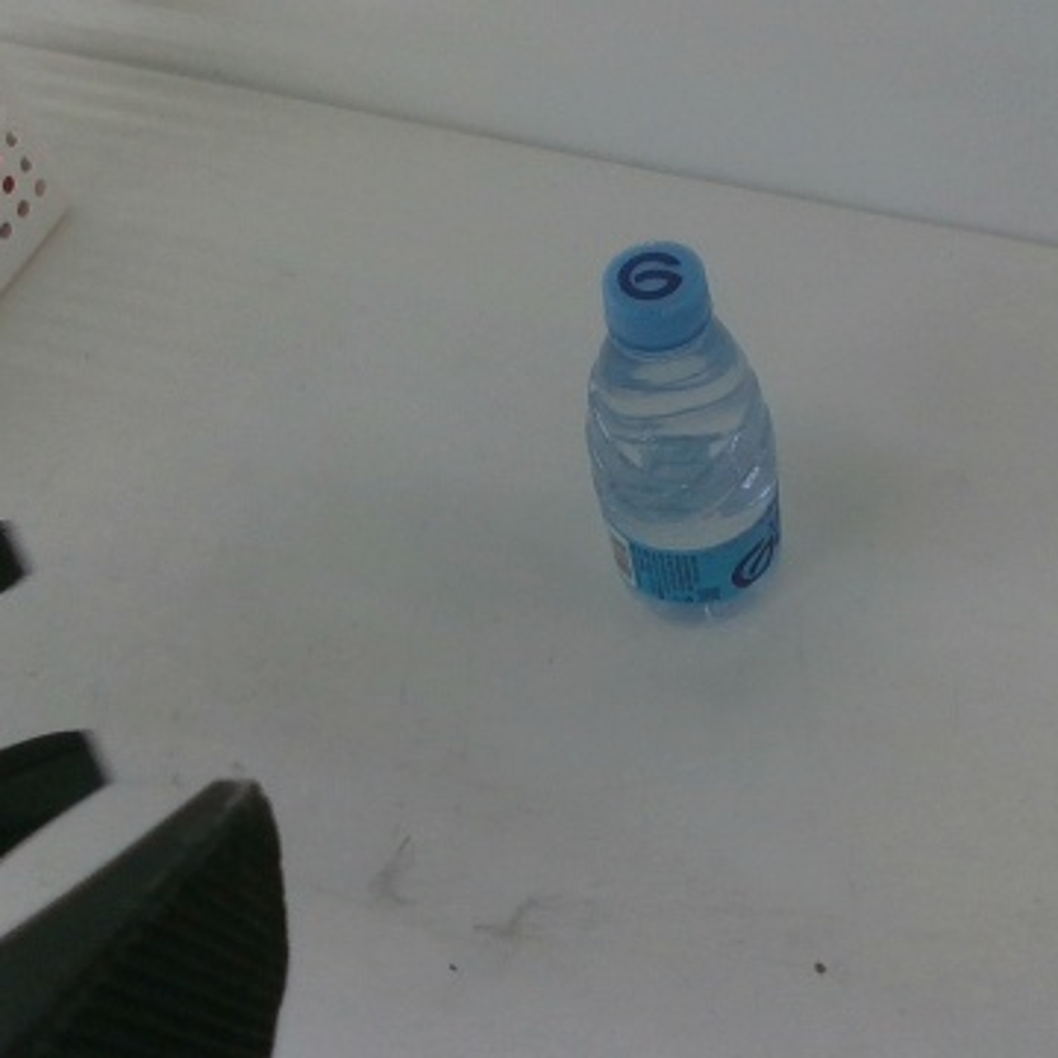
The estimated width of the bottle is 5.9 centimeters.
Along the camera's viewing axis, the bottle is 41.0 centimeters out.
